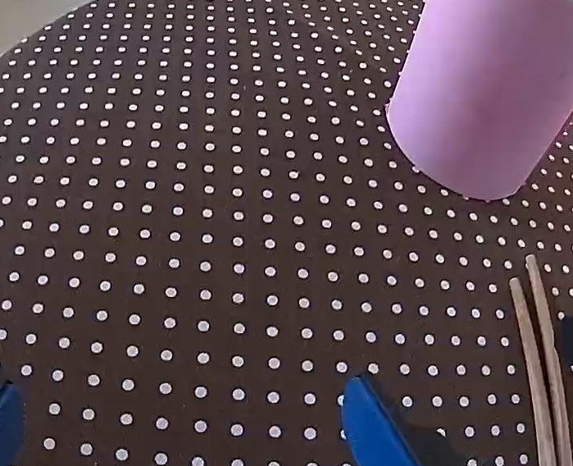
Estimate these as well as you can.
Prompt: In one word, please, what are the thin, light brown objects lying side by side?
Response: Sticks

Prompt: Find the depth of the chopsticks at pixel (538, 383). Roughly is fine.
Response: 7 inches.

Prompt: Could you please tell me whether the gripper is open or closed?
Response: The gripper is open.

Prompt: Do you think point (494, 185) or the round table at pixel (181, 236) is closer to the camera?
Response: The round table at pixel (181, 236).

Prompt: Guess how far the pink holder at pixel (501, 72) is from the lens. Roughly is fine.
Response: 7 inches.

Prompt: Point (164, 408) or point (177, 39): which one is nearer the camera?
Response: Point (164, 408).

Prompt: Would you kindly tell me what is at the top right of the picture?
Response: A pink cylindrical container

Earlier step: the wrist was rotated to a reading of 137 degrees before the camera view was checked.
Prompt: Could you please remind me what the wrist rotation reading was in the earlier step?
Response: The wrist rotation reading was 137 degrees.

